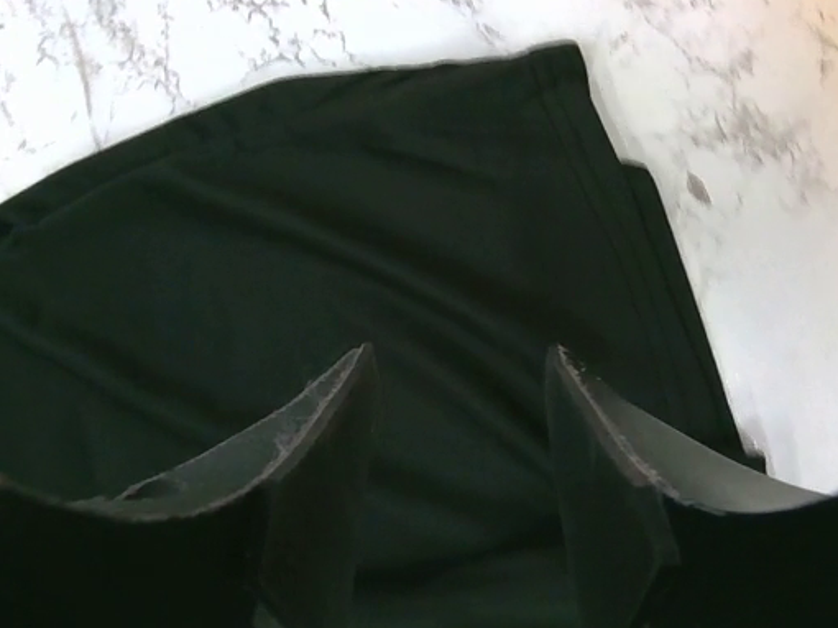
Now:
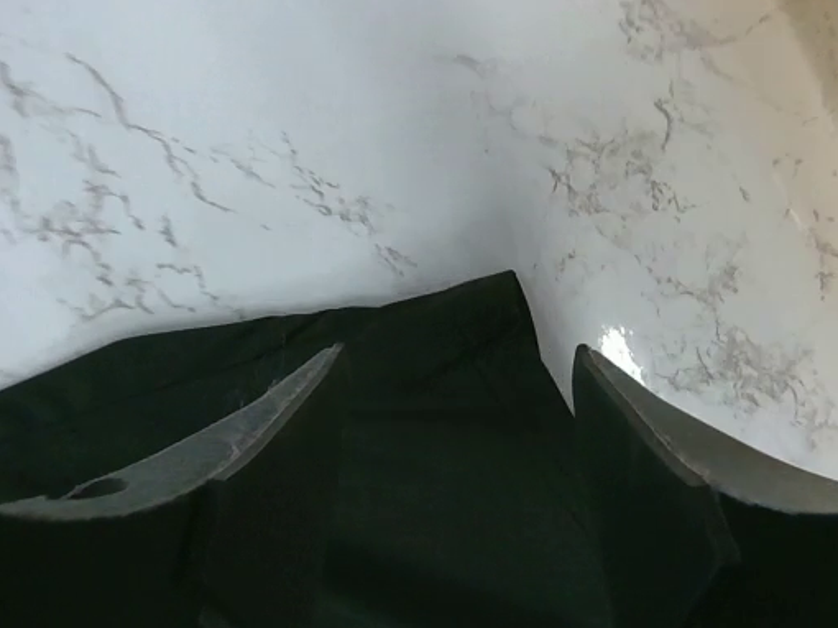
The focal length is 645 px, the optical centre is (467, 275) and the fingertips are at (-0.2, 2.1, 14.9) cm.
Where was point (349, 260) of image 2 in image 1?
[454, 33]
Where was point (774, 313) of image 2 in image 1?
[781, 90]
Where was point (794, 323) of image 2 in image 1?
[796, 99]
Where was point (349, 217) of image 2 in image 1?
[458, 1]
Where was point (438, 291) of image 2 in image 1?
[518, 57]
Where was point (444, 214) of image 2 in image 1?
[529, 1]
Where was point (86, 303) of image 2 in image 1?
[258, 55]
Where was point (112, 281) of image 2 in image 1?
[279, 41]
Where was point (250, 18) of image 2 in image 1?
out of view
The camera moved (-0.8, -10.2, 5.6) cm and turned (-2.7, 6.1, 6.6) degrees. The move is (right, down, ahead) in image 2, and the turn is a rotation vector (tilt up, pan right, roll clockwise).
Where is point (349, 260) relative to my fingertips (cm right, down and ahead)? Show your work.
Match in image 1: (454, 33)
Lens distortion: small
With the camera's turn undone = (454, 33) rotated by (2.7, -6.1, -6.6) degrees = (354, 2)
Disparity in y = 2 - 260 = -258 px
Pixels from centre = 2 - 275 = -273 px
Depth = (focal length × move down - pixels from centre × move ahead) / disparity = (645 × (-10.2) - (-273) × 5.6) / (-258) = (-6579 - (-1528.8)) / (-258) = -5050.2 / (-258) = 19.6 cm
Right of the camera = (x - centre x) × depth / focal length = (349 - 467) × 19.6 / 645 = -3.6 cm
Down from the camera = (y - centre y) × depth / focal length = (260 - 275) × 19.6 / 645 = -0.5 cm
From the fingertips = (right, down, depth) - fingertips = (-3.6, -0.5, 19.6) - (-0.2, 2.1, 14.9) = (-3.4, -2.6, 4.7) cm
Is that point where the fingertips would close? no
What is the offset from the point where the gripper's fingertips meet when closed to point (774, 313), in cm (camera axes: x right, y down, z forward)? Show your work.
Match in image 1: (781, 90)
Lens distortion: small
With the camera's turn undone = (781, 90) rotated by (2.7, -6.1, -6.6) degrees = (680, 35)
Disparity in y = 35 - 313 = -278 px
Pixels from centre = 35 - 275 = -240 px
Depth = (focal length × move down - pixels from centre × move ahead) / disparity = (645 × (-10.2) - (-240) × 5.6) / (-278) = (-6579 - (-1344)) / (-278) = -5235 / (-278) = 18.8 cm
Right of the camera ≈ 9.1 cm
Down from the camera ≈ 1.1 cm
From the fingertips = (right, down, depth) - fingertips = (9.1, 1.1, 18.8) - (-0.2, 2.1, 14.9) = (9.3, -1.0, 3.9) cm
Is that point where the fingertips would close? no
